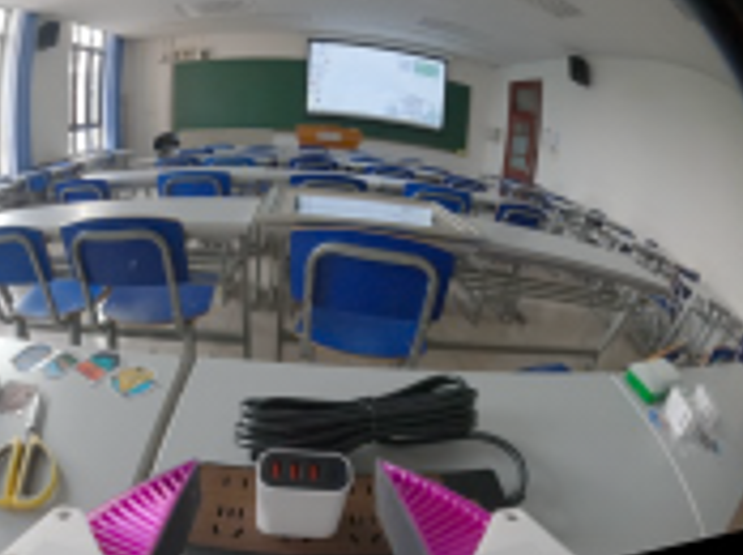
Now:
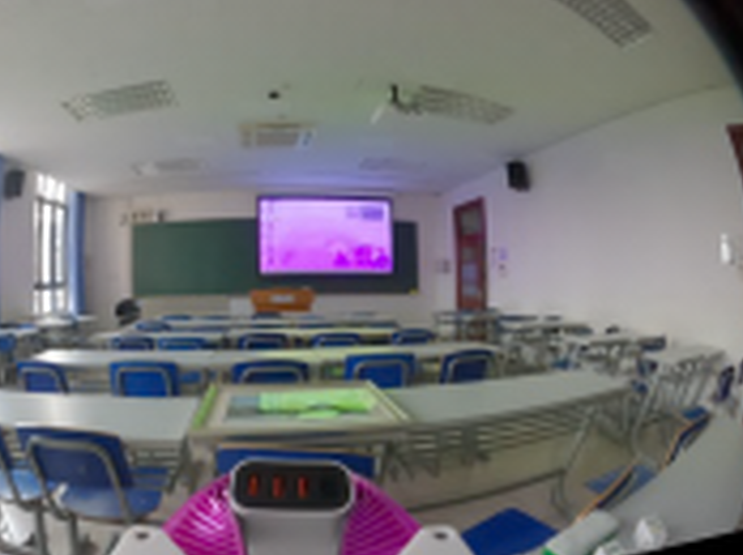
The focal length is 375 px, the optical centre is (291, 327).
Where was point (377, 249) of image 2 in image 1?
[429, 105]
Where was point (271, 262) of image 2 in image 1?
[318, 102]
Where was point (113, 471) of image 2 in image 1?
[168, 262]
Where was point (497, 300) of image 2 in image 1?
[544, 179]
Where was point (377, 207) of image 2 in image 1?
[433, 64]
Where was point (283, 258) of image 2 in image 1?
[331, 99]
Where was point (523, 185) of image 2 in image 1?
[583, 81]
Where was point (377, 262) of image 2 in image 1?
[428, 117]
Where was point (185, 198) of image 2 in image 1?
[231, 37]
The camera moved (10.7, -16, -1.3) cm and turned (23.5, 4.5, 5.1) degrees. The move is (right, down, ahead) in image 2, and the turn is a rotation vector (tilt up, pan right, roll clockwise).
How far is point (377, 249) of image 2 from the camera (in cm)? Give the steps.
Match in image 1: (429, 105)
Lens distortion: too large to triangulate
Estimated depth ~ 673.6 cm
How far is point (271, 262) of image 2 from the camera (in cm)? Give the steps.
Match in image 1: (318, 102)
Lens distortion: too large to triangulate
Estimated depth ~ 658.1 cm
